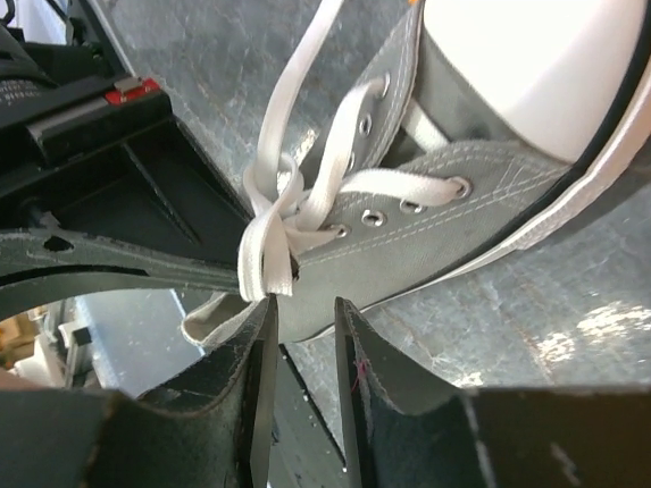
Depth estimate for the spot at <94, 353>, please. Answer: About 75.2 centimetres from the camera.
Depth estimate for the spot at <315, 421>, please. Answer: About 31.1 centimetres from the camera.
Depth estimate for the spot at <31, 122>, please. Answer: About 15.2 centimetres from the camera.
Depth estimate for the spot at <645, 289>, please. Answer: About 15.1 centimetres from the camera.
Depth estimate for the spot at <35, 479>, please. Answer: About 3.0 centimetres from the camera.
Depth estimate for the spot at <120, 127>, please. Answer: About 16.4 centimetres from the camera.
